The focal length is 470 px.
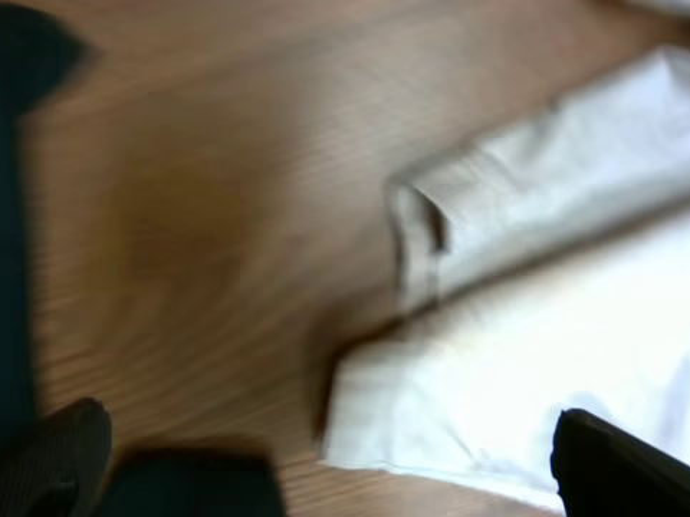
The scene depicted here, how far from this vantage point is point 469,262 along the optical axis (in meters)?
0.250

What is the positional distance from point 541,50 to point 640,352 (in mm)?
176

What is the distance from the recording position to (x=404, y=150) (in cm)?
23.5

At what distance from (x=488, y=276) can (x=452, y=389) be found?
0.068m

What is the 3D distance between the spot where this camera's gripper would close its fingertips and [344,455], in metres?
0.191

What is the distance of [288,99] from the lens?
8.90 inches

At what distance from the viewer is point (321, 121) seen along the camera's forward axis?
0.752 feet

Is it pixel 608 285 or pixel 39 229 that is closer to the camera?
pixel 39 229

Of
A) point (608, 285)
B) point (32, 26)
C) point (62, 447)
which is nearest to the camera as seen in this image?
point (62, 447)

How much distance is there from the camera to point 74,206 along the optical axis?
0.229m

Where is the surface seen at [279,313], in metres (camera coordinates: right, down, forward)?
(-0.035, 0.030, 0.248)

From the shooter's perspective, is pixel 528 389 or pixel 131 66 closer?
pixel 131 66

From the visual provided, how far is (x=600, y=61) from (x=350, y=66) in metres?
0.124

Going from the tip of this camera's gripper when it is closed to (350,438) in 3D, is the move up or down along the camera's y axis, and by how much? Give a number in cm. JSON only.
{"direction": "down", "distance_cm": 6.9}

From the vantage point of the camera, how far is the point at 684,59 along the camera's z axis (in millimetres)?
236

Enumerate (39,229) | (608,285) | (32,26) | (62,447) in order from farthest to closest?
(608,285), (39,229), (32,26), (62,447)

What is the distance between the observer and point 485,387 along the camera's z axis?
0.870ft

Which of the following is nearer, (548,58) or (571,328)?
(548,58)

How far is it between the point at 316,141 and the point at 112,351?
15.5 cm

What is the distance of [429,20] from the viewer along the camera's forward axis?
0.223m

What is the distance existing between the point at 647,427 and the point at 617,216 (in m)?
0.130

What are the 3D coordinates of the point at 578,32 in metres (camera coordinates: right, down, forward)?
(0.114, -0.111, 0.229)

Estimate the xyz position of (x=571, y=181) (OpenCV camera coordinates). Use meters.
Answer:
(0.117, -0.040, 0.244)

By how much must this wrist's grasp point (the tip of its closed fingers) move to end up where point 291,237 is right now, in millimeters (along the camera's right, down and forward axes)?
(-24, -45, 145)

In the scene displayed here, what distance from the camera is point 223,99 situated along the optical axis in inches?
8.81

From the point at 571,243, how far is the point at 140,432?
258 mm

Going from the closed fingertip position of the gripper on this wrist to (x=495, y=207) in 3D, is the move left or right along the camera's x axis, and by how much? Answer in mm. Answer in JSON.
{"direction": "right", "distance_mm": 81}
